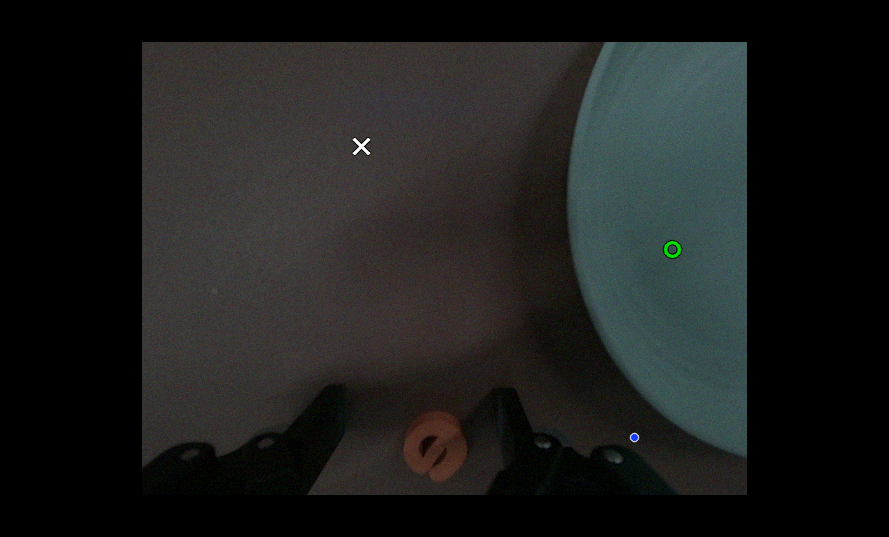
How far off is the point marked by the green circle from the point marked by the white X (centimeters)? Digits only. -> 12.5
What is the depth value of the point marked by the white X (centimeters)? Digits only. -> 13.8
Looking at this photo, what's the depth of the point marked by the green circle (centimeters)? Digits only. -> 13.8
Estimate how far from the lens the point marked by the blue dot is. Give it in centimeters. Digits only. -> 15.6
